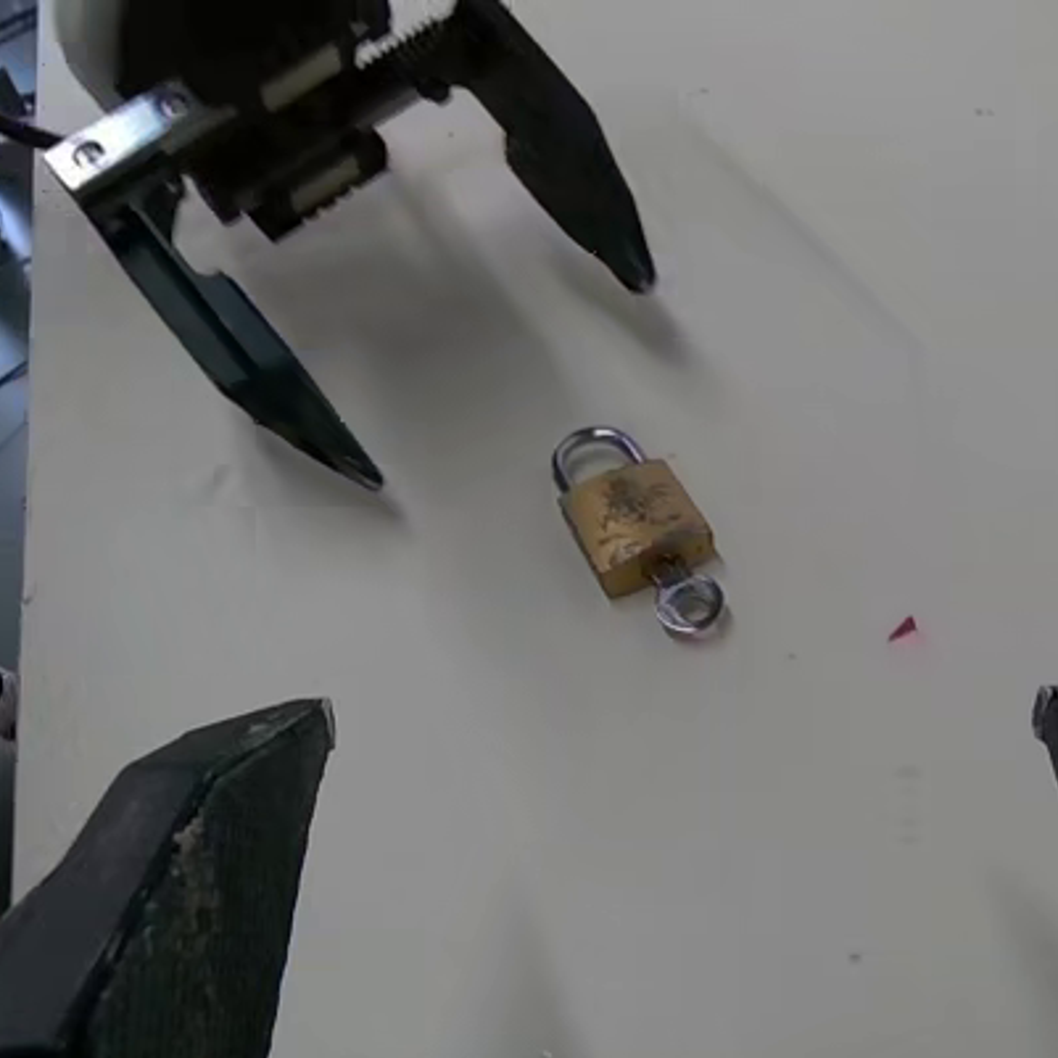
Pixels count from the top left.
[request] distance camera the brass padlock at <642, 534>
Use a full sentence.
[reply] The brass padlock at <642, 534> sits 19.8 centimeters from the camera.
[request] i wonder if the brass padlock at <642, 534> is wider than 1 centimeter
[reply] Yes.
